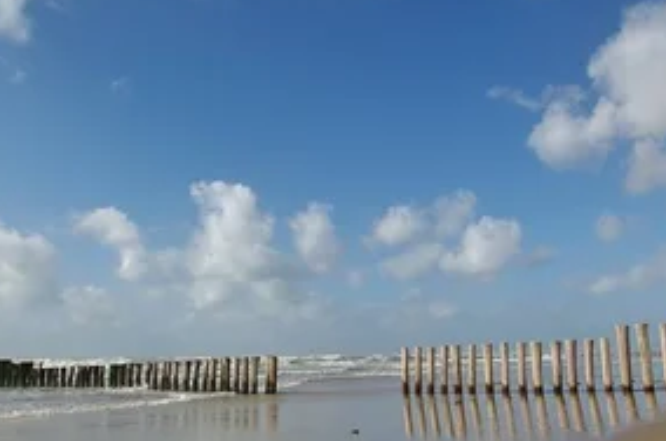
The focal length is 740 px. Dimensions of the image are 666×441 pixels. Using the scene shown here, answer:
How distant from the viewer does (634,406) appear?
62.7 ft

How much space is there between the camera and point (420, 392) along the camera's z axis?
27.9m

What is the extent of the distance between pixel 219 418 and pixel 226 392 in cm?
1375

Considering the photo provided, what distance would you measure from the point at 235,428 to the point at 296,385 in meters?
23.0

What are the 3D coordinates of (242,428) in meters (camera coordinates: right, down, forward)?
(-2.15, 4.98, 17.64)

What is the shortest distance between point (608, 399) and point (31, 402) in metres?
23.0

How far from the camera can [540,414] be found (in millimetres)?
18554

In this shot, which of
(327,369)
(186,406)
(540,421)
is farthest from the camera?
(327,369)

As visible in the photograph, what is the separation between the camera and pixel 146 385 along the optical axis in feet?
139

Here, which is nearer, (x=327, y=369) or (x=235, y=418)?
(x=235, y=418)

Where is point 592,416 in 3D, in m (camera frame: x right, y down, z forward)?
(6.09, 4.62, 17.31)

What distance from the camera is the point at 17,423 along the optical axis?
19.9m

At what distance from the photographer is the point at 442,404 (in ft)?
76.0

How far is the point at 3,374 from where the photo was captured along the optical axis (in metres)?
47.9

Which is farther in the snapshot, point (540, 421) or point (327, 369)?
point (327, 369)

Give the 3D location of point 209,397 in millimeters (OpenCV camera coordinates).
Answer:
(-5187, 7514, 31157)

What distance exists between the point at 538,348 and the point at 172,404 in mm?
13121

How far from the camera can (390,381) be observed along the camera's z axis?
4175 cm

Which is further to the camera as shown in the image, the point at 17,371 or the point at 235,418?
the point at 17,371

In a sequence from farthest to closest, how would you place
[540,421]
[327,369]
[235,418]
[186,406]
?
[327,369], [186,406], [235,418], [540,421]

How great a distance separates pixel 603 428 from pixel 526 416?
3482mm

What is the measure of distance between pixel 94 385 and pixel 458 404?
2783 cm

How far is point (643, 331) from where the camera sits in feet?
75.3
